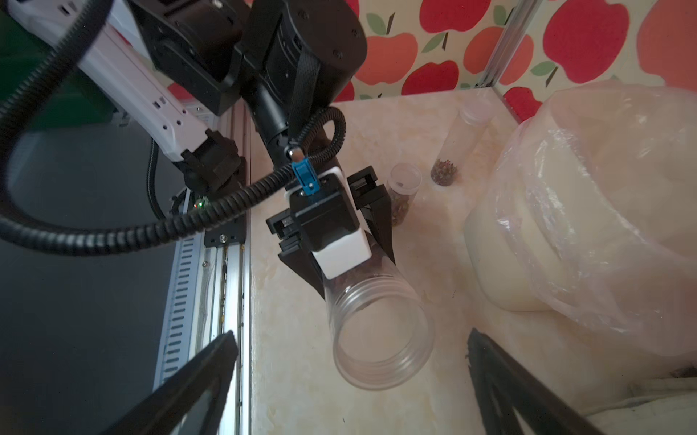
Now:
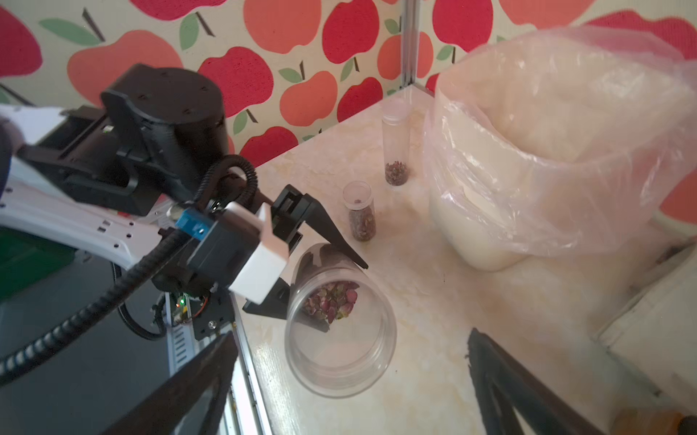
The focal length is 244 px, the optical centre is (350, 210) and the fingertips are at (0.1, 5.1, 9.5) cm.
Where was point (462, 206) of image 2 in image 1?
[515, 239]
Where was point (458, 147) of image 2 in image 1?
[544, 180]
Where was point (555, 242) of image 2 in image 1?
[607, 320]
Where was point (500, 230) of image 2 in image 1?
[545, 279]
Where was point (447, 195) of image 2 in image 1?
[504, 221]
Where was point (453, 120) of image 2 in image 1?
[553, 150]
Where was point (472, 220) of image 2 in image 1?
[517, 257]
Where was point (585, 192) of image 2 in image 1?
[674, 288]
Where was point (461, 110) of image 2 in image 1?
[568, 143]
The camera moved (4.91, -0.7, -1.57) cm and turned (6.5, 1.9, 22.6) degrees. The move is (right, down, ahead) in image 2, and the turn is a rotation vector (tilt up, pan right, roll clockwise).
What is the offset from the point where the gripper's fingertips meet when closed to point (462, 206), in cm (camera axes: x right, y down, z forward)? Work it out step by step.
In image 1: (515, 239)
Lens distortion: small
Without the rotation = (515, 239) rotated by (-6.5, -1.9, -22.6) degrees = (508, 202)
Parallax in x = 508 - 462 = 46 px
Pixels from centre = 508 - 350 = 158 px
Depth = (focal length * move right - pixels from centre * move ahead) / parallax = (244 * 4.91 - 158 * (-1.57)) / 46 = (1198.04 - (-248.06)) / 46 = 1446.1 / 46 = 31.4 cm
Right of the camera = (x - centre x) * depth / focal length = (462 - 350) * 31.4 / 244 = 14.4 cm
Down from the camera = (y - centre y) * depth / focal length = (206 - 210) * 31.4 / 244 = -0.5 cm
Offset = (right, down, depth) - fingertips = (14.4, -0.5, 31.4) - (0.1, 5.1, 9.5) = (14.3, -5.6, 21.9) cm
Between the fingers? no
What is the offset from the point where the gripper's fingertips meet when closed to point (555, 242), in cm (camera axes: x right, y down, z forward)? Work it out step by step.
In image 1: (607, 320)
Lens distortion: small
Without the rotation = (607, 320) rotated by (-6.5, -1.9, -22.6) degrees = (626, 241)
Parallax in x = 626 - 555 = 71 px
Pixels from centre = 626 - 350 = 276 px
Depth = (focal length * move right - pixels from centre * move ahead) / parallax = (244 * 4.91 - 276 * (-1.57)) / 71 = (1198.04 - (-433.32)) / 71 = 1631.36 / 71 = 23.0 cm
Right of the camera = (x - centre x) * depth / focal length = (555 - 350) * 23.0 / 244 = 19.3 cm
Down from the camera = (y - centre y) * depth / focal length = (242 - 210) * 23.0 / 244 = 3.0 cm
Offset = (right, down, depth) - fingertips = (19.3, 3.0, 23.0) - (0.1, 5.1, 9.5) = (19.2, -2.1, 13.5) cm
Between the fingers? no
